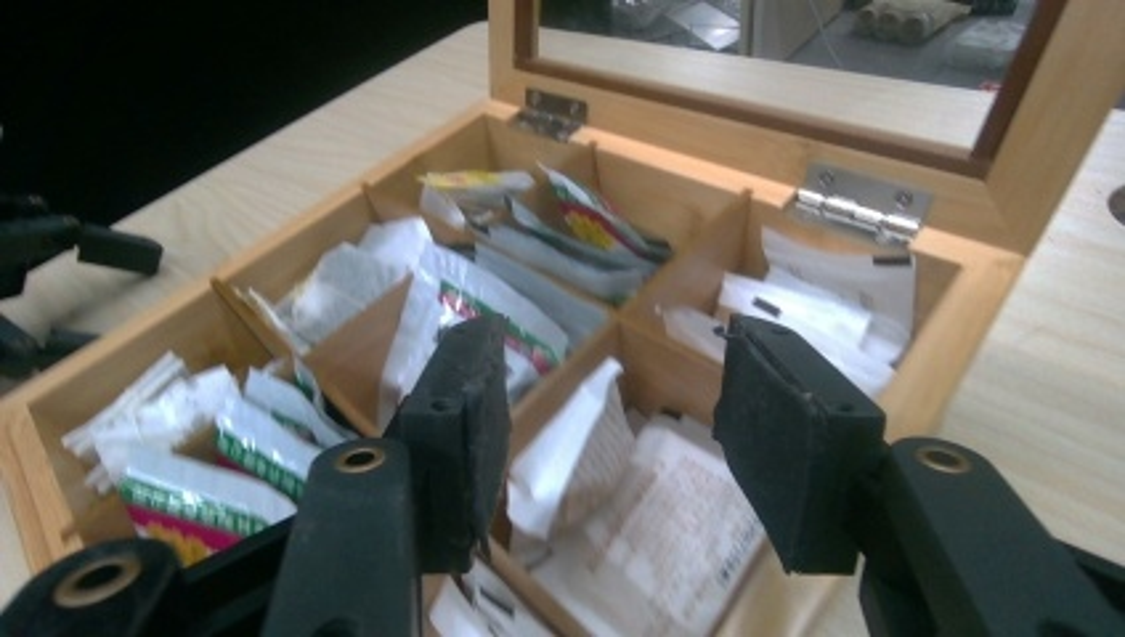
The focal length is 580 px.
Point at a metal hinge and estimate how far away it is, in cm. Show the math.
Pixel: (850, 200)
Endpoints: (805, 185), (921, 223)
Size in the image = sqrt((921 - 805)^2 + (223 - 185)^2) = 122 px
Actual size: about 3.6 cm
Distance from the camera = focal length * actual size / size in the image = 580 * 3.6 / 122 = 17.1 cm
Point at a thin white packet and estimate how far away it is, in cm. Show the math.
Pixel: (571, 463)
Endpoints: (516, 528), (622, 409)
Size in the image = sqrt((622 - 516)^2 + (528 - 409)^2) = 159 px
Actual size: about 4.0 cm
Distance from the camera = focal length * actual size / size in the image = 580 * 4.0 / 159 = 14.6 cm
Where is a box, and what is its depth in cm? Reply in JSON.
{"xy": [704, 163], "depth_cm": 21.2}
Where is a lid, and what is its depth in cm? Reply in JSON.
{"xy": [776, 118], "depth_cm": 19.5}
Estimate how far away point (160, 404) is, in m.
0.177
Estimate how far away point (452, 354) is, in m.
0.087
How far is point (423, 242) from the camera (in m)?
0.208
